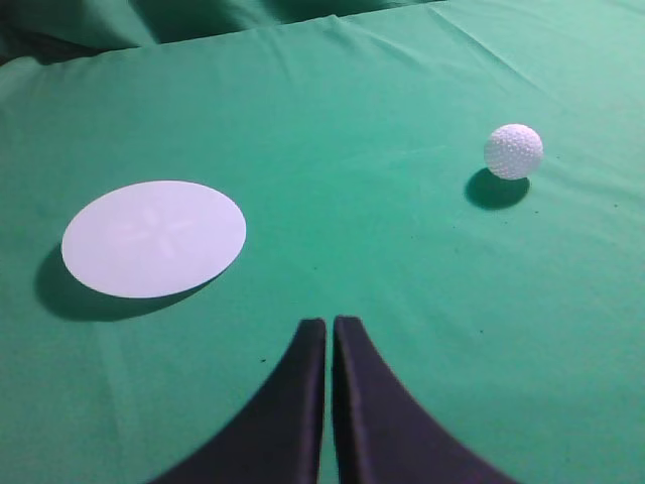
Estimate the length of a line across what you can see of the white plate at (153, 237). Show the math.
True size ≈ 11.9 cm
Opposite edges: (62, 239), (245, 239)
Size in the image = 245 − 62 = 183 px
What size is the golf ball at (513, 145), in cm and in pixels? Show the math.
True size ≈ 3.9 cm
Opposite edges: (513, 124), (513, 179)
Size in the image = 179 − 124 = 55 px
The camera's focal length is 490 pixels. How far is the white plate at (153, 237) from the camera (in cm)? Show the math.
Depth = focal length × true size / size in the image = 490 × 11.9 / 183 = 31.9 cm
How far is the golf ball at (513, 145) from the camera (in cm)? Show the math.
Depth = focal length × true size / size in the image = 490 × 3.9 / 55 = 34.7 cm
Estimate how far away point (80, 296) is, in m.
0.309
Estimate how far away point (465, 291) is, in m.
0.292
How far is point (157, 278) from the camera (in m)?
0.309
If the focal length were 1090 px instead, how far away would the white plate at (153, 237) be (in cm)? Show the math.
Depth = focal length × true size / size in the image = 1090 × 11.9 / 183 = 70.9 cm
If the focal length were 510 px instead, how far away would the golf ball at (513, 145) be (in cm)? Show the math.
Depth = focal length × true size / size in the image = 510 × 3.9 / 55 = 36.2 cm
